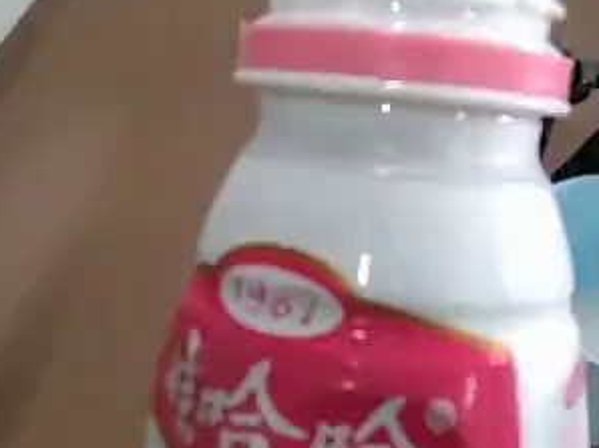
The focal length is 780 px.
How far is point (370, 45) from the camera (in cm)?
7.9
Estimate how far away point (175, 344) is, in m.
0.086
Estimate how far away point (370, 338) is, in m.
0.077
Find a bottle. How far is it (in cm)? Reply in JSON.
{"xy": [376, 364], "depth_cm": 7.7}
